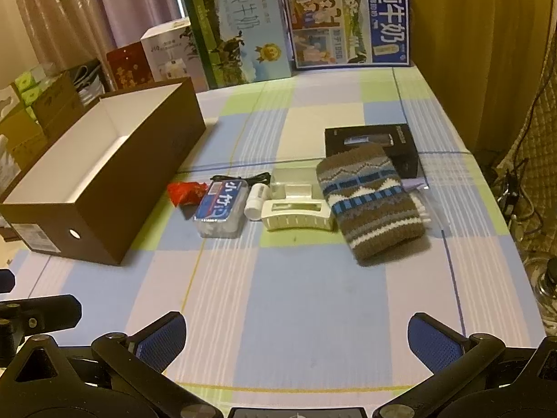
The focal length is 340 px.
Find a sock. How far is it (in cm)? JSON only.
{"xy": [377, 215], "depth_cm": 36.0}
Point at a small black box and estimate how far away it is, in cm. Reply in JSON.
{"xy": [394, 137], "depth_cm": 44.9}
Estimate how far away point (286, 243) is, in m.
0.405
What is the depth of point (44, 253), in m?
0.453
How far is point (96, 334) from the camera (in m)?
0.345
